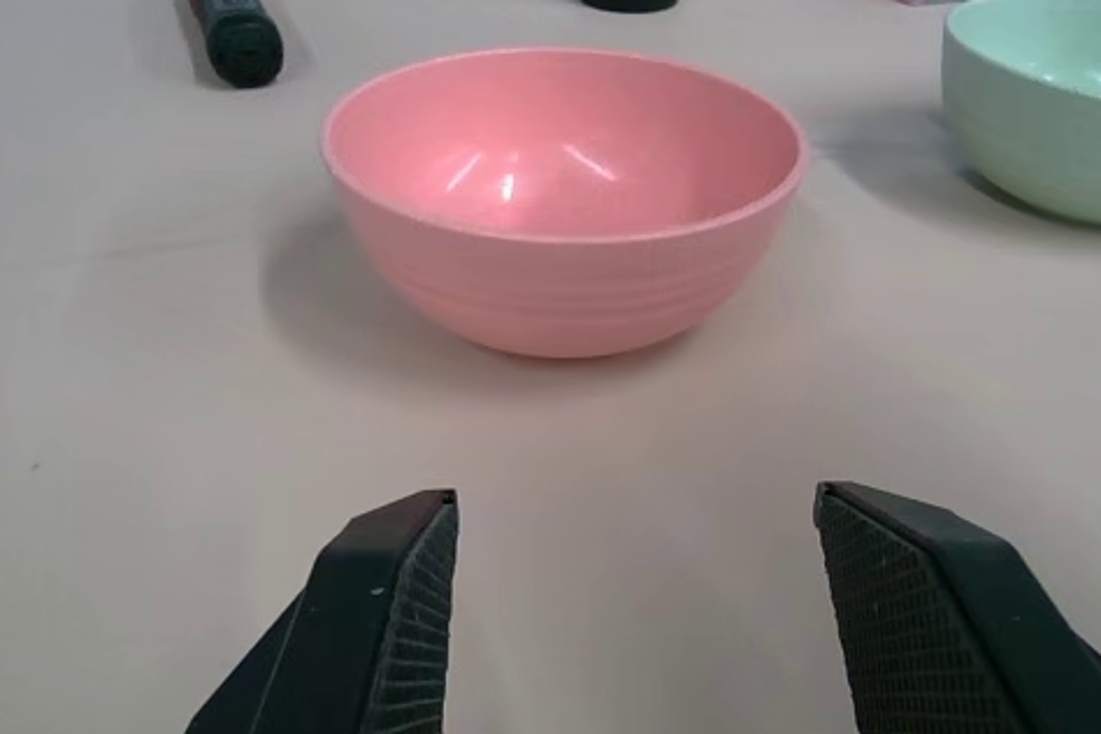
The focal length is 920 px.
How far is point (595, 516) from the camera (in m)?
0.219
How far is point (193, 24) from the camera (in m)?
0.518
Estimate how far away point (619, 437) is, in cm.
24.2
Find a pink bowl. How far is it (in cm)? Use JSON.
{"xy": [567, 203], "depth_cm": 32.0}
